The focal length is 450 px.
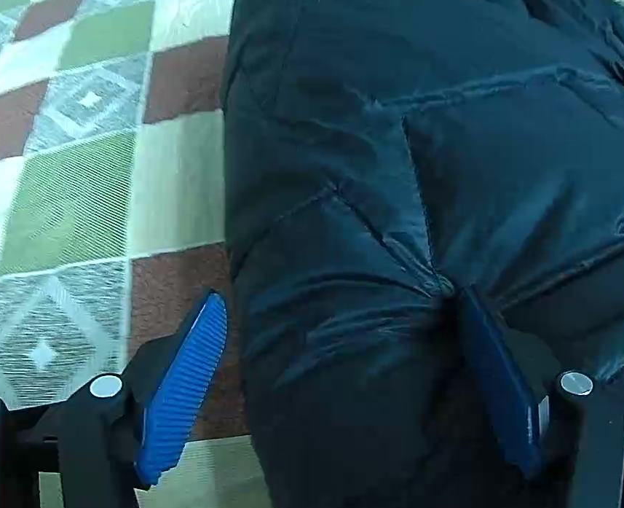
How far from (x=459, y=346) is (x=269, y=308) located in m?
0.050

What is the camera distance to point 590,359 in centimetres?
9.8

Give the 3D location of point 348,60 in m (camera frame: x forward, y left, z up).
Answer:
(0.145, -0.012, 0.067)

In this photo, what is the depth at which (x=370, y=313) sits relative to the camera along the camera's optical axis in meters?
0.111

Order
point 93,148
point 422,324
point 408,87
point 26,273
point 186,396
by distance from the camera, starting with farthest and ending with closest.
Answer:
point 93,148 → point 26,273 → point 408,87 → point 422,324 → point 186,396

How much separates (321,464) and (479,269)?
2.54 inches

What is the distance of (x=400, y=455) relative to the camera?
95 millimetres

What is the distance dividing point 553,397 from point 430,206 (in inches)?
2.61

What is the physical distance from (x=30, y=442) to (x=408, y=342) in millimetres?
87

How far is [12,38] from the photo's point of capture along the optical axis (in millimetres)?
385

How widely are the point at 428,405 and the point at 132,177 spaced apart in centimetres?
22.7

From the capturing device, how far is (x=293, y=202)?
130 millimetres

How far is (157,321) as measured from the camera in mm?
210

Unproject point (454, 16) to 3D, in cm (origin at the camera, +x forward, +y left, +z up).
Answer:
(15.1, -5.5, 9.1)

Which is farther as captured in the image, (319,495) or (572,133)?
(572,133)

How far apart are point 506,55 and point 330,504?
0.153 metres

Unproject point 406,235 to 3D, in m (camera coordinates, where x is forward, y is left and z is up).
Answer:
(0.118, -0.025, 0.005)

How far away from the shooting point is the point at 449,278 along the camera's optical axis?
0.115 m

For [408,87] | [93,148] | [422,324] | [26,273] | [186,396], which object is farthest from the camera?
[93,148]

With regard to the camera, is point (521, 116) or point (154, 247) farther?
point (154, 247)

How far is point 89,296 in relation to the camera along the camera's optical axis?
217 mm

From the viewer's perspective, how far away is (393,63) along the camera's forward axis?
0.462 ft

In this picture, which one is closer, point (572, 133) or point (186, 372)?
point (186, 372)
